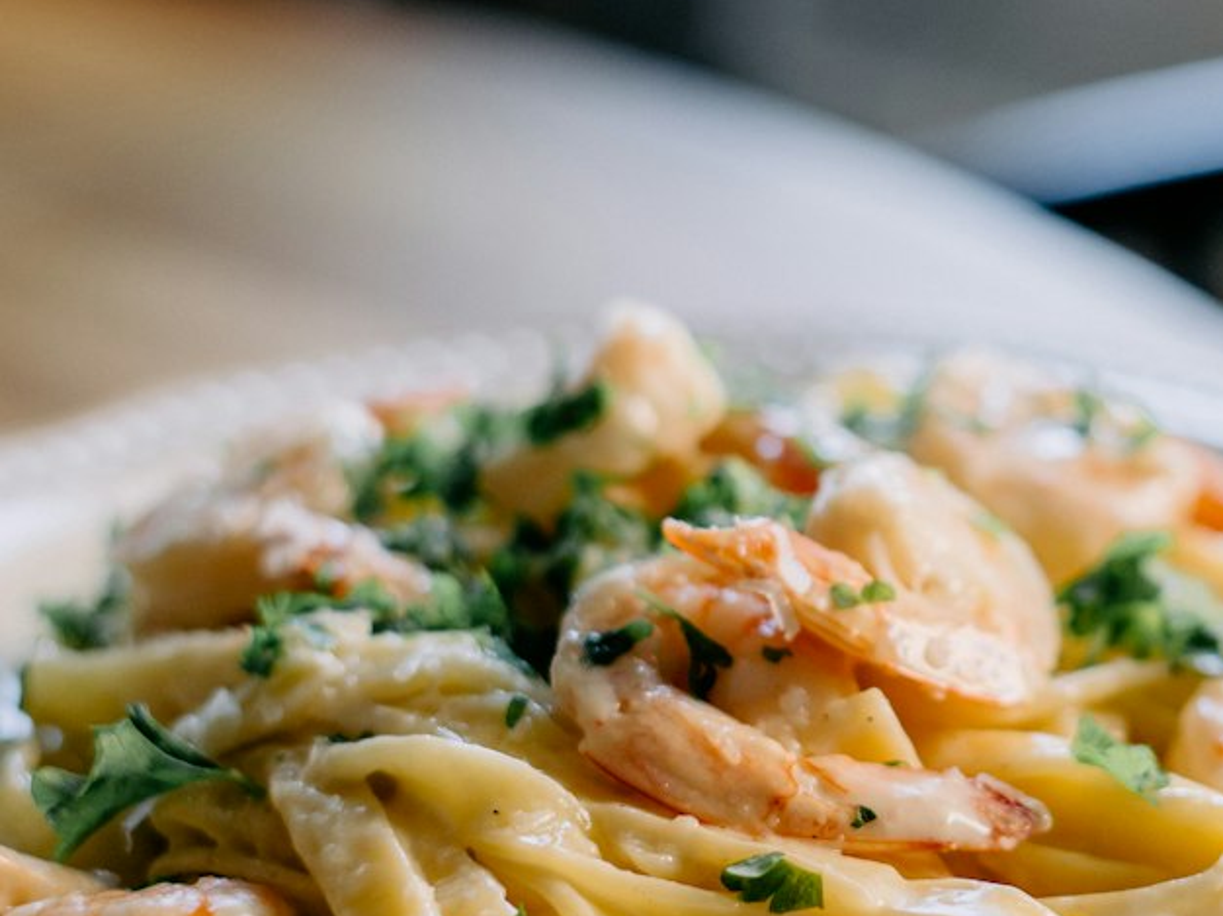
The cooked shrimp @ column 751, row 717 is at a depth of 601 millimetres.
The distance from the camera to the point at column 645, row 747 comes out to 593 millimetres.
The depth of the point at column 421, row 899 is 581 millimetres.
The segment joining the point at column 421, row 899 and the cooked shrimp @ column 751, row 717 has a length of 49 millimetres.
